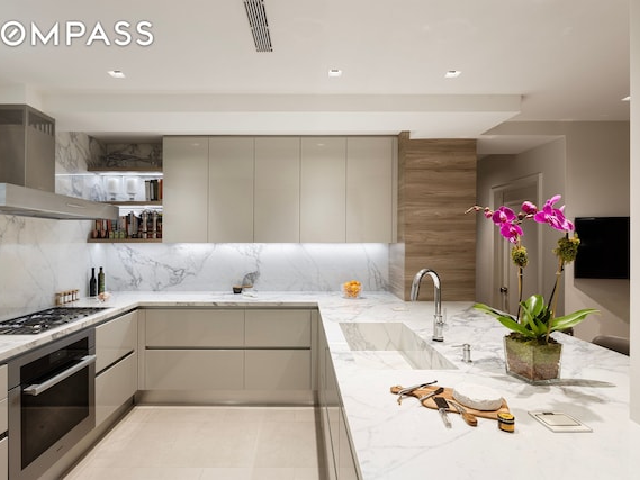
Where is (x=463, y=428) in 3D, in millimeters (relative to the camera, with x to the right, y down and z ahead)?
(394, 518, 1120)

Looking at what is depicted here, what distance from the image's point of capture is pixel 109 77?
256cm

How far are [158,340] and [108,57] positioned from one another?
2231 millimetres

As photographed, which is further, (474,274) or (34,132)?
(474,274)

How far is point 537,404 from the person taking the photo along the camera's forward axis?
4.25 feet

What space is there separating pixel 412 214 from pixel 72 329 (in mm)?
2744

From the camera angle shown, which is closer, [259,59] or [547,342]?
[547,342]

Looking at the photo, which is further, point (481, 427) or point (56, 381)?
point (56, 381)

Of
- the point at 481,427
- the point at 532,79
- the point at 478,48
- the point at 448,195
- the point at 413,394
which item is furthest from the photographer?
the point at 448,195

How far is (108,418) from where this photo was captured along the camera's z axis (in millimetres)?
3047

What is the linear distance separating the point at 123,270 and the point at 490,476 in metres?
4.03

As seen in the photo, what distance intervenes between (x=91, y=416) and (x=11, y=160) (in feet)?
5.77

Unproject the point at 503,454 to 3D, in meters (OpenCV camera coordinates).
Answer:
(0.44, 0.52, 0.98)

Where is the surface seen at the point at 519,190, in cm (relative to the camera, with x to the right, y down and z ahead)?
(214, -53, 441)

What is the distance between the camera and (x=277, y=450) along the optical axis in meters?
2.76

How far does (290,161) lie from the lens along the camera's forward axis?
3827 mm

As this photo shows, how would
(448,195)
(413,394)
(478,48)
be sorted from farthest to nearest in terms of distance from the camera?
1. (448,195)
2. (478,48)
3. (413,394)

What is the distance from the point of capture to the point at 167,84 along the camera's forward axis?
2694mm

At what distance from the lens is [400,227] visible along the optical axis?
377 centimetres

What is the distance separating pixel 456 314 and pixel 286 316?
1.39 metres

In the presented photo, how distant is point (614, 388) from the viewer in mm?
1444

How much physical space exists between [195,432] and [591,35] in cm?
352

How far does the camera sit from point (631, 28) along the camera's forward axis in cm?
118
